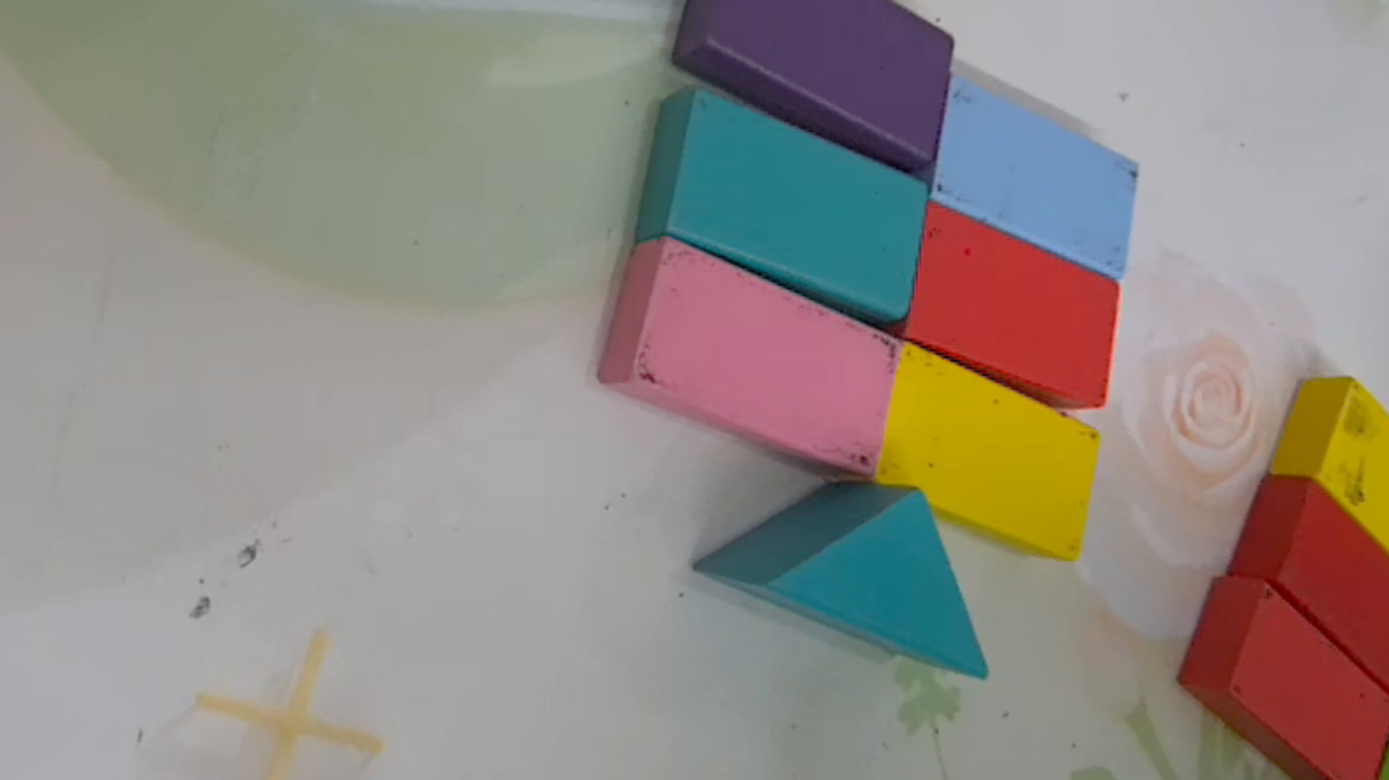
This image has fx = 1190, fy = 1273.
In this image, the depth of the pink brick seen at [733, 352] is roughly 23.6 cm.
The pink brick seen at [733, 352] is roughly 2.9 cm across.
The yellow brick seen at [980, 447] has a depth from the camera of 26.2 cm.
Measured across, the yellow brick seen at [980, 447] comes to 3.0 cm.
Going straight from the yellow brick seen at [980, 447] to the free teal triangle seen at [851, 558] covers 5.2 cm.
The estimated depth of the free teal triangle seen at [851, 558] from the camera is 22.8 cm.
